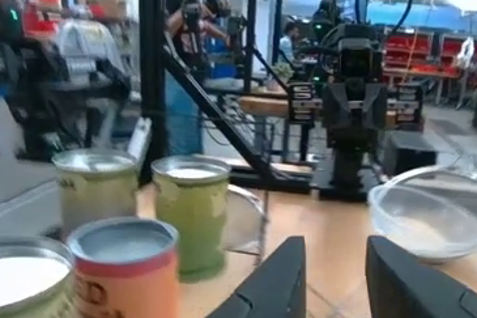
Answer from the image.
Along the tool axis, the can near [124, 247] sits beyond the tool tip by fourteen centimetres.
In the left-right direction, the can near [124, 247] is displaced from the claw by twelve centimetres to the left.
